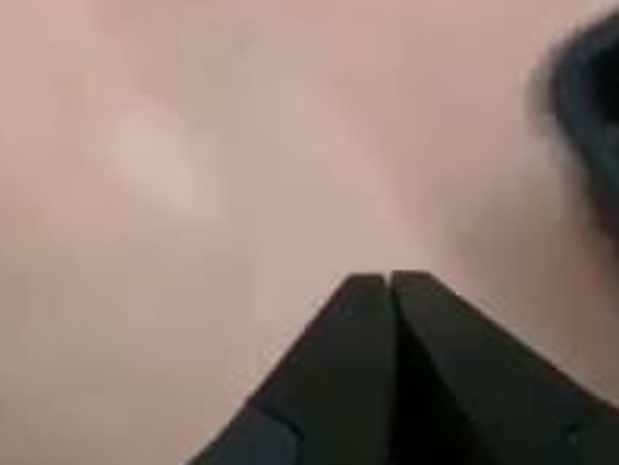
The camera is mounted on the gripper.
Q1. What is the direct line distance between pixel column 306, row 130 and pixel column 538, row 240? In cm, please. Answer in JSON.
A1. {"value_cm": 5.0}

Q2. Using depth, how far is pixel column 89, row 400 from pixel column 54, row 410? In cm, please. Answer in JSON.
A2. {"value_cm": 0.7}

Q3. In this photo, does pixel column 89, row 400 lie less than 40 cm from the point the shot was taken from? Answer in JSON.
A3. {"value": true}

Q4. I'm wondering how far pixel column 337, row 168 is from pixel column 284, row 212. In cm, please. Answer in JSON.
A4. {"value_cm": 1.4}

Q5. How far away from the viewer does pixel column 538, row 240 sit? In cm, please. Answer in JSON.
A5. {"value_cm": 19.6}

